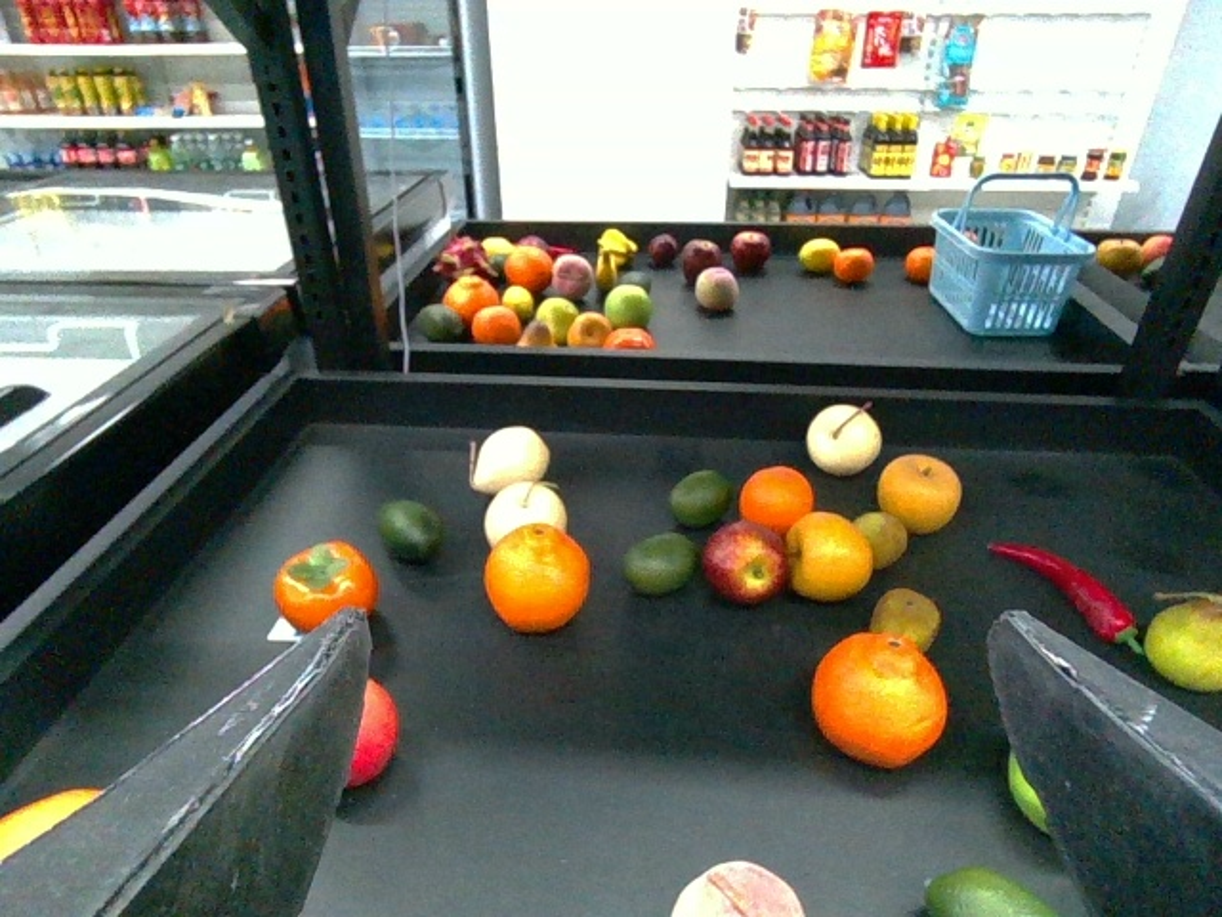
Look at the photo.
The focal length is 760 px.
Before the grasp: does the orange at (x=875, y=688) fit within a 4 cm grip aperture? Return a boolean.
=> false
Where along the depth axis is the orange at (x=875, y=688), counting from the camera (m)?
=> roughly 0.548 m
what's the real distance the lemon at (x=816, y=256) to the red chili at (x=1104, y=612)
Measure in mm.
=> roughly 1066 mm
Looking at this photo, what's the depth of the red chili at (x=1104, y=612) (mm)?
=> roughly 690 mm
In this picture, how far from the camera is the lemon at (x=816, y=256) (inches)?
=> roughly 62.5 in
